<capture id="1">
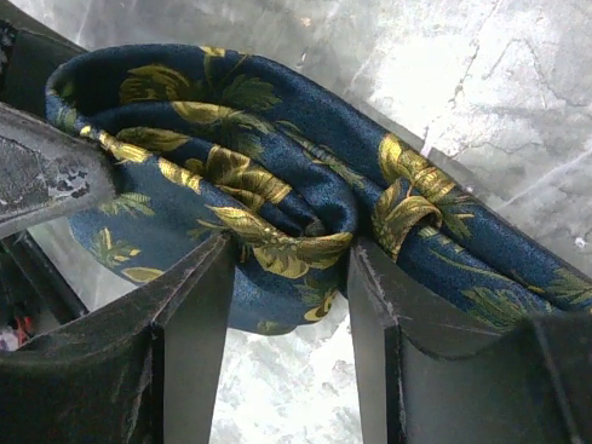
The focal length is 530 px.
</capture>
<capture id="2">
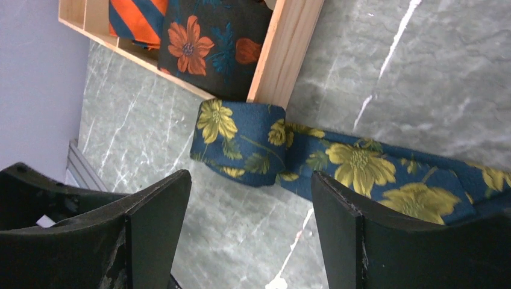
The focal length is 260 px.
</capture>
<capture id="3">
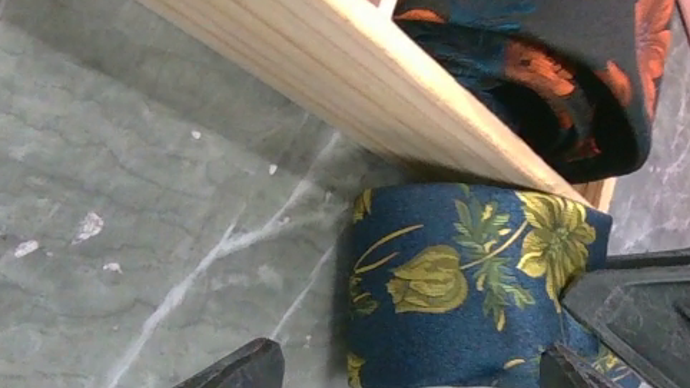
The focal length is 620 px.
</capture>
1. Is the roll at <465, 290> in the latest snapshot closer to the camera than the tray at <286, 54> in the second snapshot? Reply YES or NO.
YES
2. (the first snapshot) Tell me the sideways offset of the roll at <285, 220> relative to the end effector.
left: 1 mm
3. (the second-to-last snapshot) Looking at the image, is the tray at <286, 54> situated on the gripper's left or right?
right
